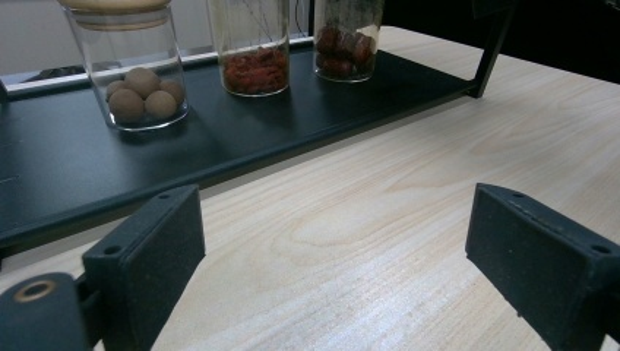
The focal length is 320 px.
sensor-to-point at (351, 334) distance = 128 mm
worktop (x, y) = (408, 190)
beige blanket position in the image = no beige blanket in this image
